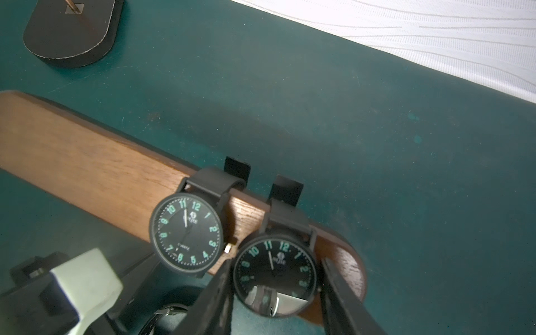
1. When the black round-dialled wristwatch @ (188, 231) is moved to the watch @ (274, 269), does it go right or left in the photo?
right
2. Is the width of the watch shorter than 2 cm?
nope
3. Does the black round-dialled wristwatch measure less than 9 cm in width?
yep
